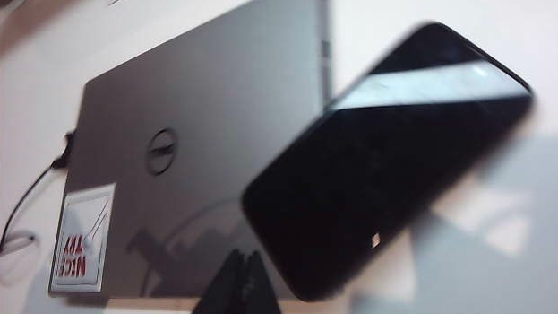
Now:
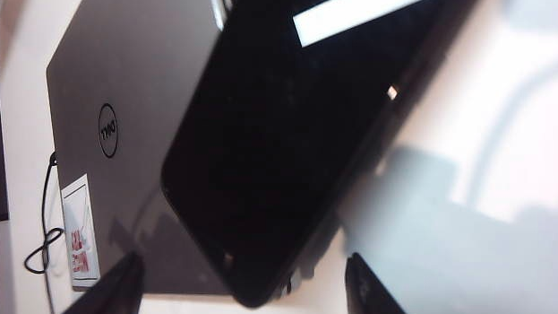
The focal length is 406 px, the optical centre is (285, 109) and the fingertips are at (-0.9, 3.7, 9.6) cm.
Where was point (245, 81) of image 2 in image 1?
[339, 145]
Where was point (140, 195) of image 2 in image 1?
[183, 212]
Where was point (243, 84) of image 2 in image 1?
[336, 146]
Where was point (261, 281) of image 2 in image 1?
[321, 281]
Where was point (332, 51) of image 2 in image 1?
[413, 141]
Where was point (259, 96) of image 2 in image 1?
[348, 156]
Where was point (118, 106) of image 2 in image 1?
[182, 134]
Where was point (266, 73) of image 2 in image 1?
[358, 143]
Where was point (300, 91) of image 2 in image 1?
[383, 161]
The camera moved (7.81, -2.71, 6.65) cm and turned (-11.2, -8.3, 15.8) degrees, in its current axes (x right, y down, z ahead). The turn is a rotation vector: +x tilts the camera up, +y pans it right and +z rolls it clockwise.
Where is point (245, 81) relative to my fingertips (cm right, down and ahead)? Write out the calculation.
In image 1: (339, 145)
Lens distortion: small
Without the rotation = (339, 145) rotated by (11.2, 8.3, -15.8) degrees = (397, 41)
Disparity in x = 397 - 245 = 152 px
Pixels from centre = 397 - 285 = 112 px
Depth = (focal length × move right - pixels from centre × move ahead) / disparity = (406 × 7.81 - 112 × 6.65) / 152 = (3170.86 - 744.8) / 152 = 2426.06 / 152 = 16.0 cm
Right of the camera = (x - centre x) × depth / focal length = (245 - 285) × 16.0 / 406 = -1.6 cm
Down from the camera = (y - centre y) × depth / focal length = (81 - 109) × 16.0 / 406 = -1.1 cm
From the fingertips = (right, down, depth) - fingertips = (-1.6, -1.1, 16.0) - (-0.9, 3.7, 9.6) = (-0.7, -4.8, 6.4) cm
Between the fingers? no
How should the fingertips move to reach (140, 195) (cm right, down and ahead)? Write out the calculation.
In image 1: (183, 212)
Lens distortion: small
Without the rotation = (183, 212) rotated by (11.2, 8.3, -15.8) degrees = (265, 145)
Disparity in x = 265 - 140 = 125 px
Pixels from centre = 265 - 285 = -20 px
Depth = (focal length × move right - pixels from centre × move ahead) / disparity = (406 × 7.81 - (-20) × 6.65) / 125 = (3170.86 - (-133)) / 125 = 3303.86 / 125 = 26.4 cm
Right of the camera = (x - centre x) × depth / focal length = (140 - 285) × 26.4 / 406 = -9.4 cm
Down from the camera = (y - centre y) × depth / focal length = (195 - 109) × 26.4 / 406 = 5.6 cm
From the fingertips = (right, down, depth) - fingertips = (-9.4, 5.6, 26.4) - (-0.9, 3.7, 9.6) = (-8.5, 1.9, 16.8) cm
Between the fingers? no
